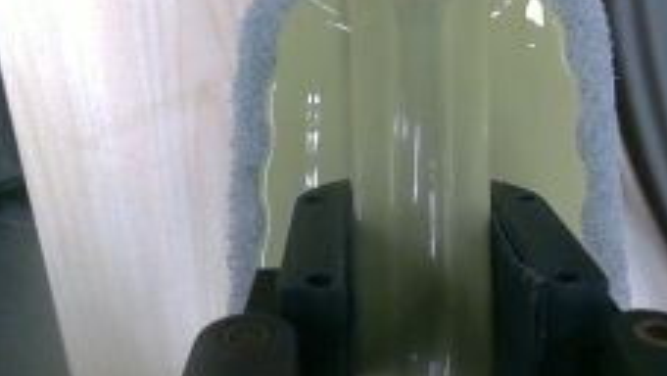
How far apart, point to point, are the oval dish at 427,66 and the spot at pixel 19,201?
Approximately 0.333 metres
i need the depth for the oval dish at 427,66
Approximately 0.092 metres
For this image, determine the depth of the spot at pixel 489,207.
Approximately 0.091 metres
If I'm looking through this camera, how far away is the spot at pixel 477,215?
Approximately 0.090 metres
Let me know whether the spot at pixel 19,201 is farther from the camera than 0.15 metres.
Yes
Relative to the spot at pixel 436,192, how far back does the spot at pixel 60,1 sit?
Approximately 0.125 metres
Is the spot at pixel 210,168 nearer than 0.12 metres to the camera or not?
No
